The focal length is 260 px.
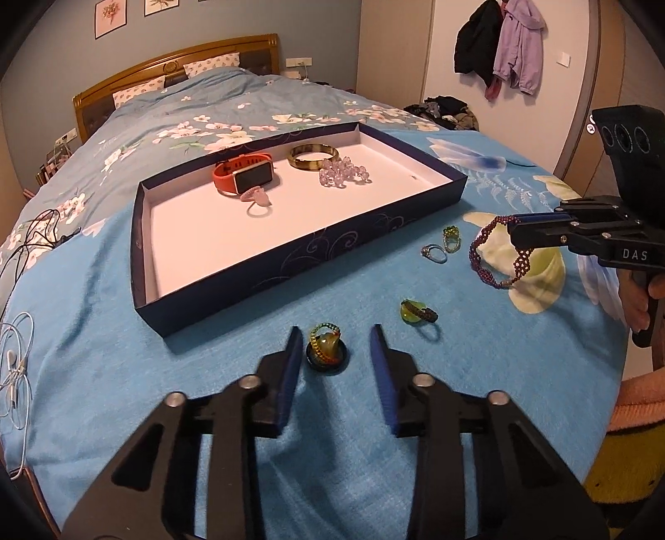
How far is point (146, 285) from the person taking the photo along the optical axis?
139 millimetres

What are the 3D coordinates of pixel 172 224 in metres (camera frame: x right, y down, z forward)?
(-0.153, -0.041, 0.203)

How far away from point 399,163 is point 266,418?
12.15 inches

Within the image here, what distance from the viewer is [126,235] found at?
18.9cm

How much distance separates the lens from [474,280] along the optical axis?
17.4cm

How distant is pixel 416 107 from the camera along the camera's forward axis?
147.8 cm

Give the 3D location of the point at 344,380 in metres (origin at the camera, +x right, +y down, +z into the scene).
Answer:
(0.005, 0.059, 0.124)

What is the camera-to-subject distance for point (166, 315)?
0.122 metres

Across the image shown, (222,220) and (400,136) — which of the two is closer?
(222,220)

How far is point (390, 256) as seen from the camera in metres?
0.187

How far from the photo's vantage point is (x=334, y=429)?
106 millimetres

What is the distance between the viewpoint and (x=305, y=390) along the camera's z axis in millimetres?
119

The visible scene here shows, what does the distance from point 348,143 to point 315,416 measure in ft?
1.088

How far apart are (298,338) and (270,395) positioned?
0.040 metres

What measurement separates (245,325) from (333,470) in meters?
0.095

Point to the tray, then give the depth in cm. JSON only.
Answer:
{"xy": [290, 253], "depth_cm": 15.2}

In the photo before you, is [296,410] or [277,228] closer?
[296,410]
